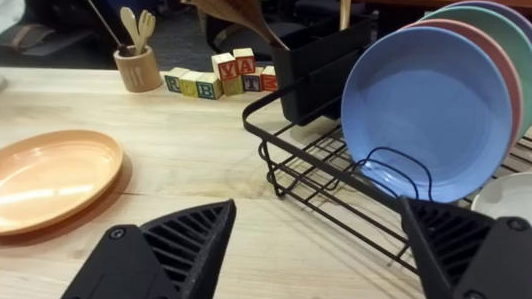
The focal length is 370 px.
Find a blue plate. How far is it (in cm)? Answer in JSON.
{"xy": [426, 107], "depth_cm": 37.2}
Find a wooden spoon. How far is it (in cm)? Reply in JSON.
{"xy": [229, 10], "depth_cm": 39.0}
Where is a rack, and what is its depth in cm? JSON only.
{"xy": [309, 174], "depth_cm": 43.8}
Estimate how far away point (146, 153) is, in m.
0.477
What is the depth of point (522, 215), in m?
0.358
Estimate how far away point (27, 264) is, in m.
0.346
